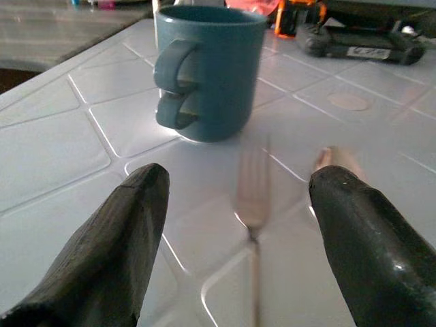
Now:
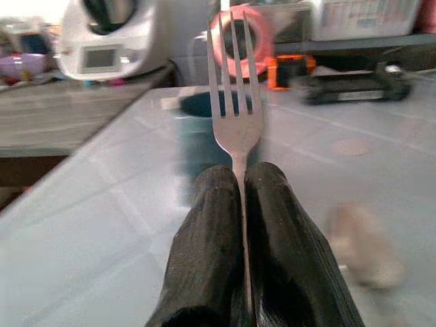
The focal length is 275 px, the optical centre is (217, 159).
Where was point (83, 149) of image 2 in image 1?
[60, 67]
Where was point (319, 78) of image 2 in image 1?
[327, 28]
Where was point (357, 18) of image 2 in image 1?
out of view
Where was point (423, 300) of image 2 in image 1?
hidden
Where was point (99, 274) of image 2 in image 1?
[57, 187]
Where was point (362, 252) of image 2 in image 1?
hidden
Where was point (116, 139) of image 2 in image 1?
[98, 61]
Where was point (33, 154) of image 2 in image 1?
[3, 65]
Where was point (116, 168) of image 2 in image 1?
[94, 89]
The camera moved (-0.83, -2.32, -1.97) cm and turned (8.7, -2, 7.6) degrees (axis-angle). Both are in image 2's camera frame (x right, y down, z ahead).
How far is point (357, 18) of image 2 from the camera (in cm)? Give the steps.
Same point in image 1: out of view, so can't triangulate
Depth ≈ 57.9 cm
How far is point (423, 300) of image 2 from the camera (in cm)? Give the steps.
Same point in image 1: hidden, so can't triangulate
Depth ≈ 15.9 cm
